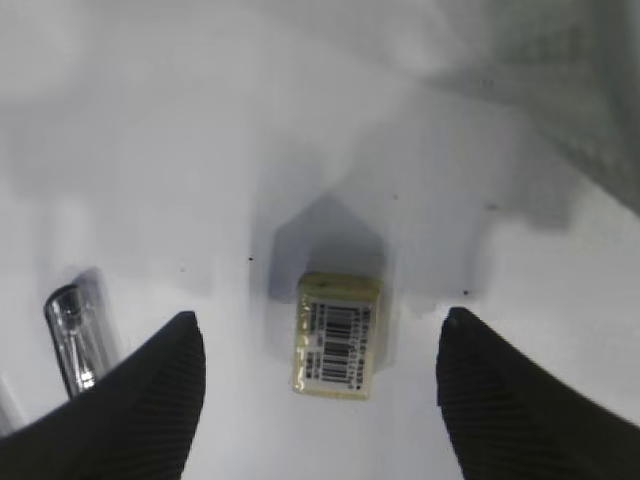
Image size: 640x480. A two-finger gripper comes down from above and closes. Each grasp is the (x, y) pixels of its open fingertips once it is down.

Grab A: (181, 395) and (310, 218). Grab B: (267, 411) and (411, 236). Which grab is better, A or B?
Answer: B

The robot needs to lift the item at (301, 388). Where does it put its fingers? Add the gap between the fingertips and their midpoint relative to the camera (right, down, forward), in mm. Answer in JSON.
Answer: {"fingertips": [[257, 322], [416, 338]], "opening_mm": 45, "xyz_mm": [4, 31, 139]}

